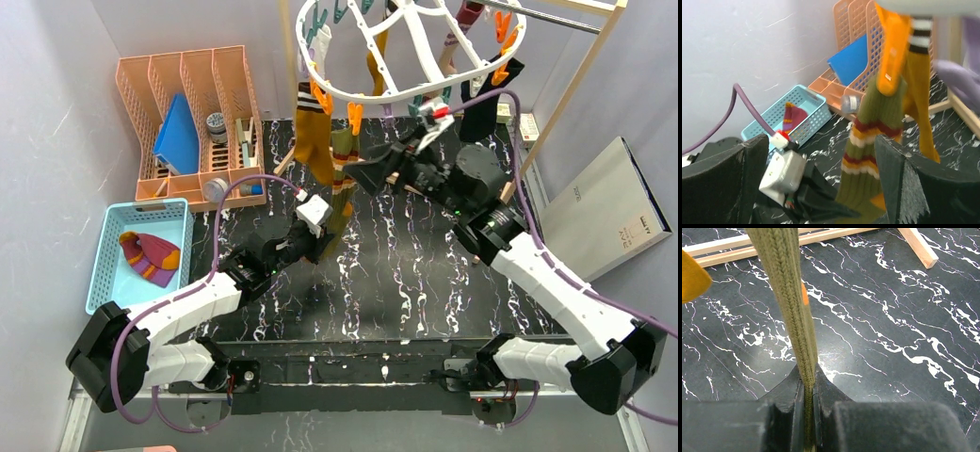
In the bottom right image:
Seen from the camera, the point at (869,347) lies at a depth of 33 cm.
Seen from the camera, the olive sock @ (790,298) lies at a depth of 7 cm.
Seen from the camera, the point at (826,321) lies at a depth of 34 cm.
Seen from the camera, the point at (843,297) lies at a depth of 37 cm.
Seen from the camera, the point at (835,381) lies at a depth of 30 cm.
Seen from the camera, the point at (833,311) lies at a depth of 35 cm.
